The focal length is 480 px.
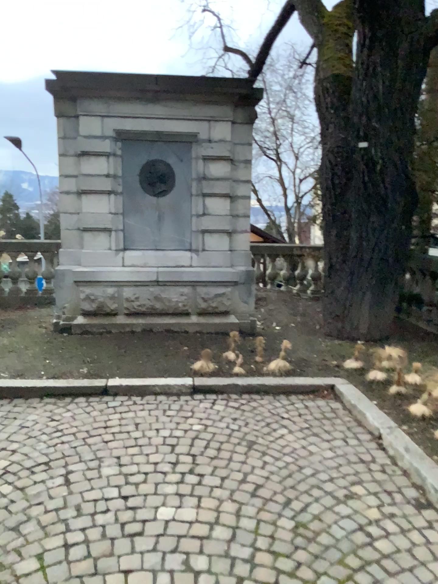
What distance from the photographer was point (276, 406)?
3834mm

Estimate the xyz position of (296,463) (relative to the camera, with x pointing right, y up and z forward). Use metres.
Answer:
(0.48, -1.10, 2.98)

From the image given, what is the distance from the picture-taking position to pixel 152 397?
3.94 metres

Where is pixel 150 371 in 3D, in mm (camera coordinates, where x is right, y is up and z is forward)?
(-604, -772, 4316)

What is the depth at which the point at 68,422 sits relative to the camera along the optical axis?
11.3ft

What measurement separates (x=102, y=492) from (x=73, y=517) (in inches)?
9.4

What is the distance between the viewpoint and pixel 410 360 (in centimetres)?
418

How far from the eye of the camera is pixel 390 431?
318 cm

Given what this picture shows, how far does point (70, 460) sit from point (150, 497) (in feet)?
2.12

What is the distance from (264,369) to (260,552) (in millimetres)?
2291

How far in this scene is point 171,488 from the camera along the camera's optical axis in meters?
2.63

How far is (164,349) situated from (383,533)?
2.85m

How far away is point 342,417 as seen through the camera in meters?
3.66

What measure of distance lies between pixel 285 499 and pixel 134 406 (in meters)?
1.56

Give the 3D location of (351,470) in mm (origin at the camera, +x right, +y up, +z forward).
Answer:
(809, -1119, 2928)

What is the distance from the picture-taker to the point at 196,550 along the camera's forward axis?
218 cm

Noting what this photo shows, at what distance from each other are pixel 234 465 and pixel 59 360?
7.26 feet

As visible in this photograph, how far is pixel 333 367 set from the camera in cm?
441
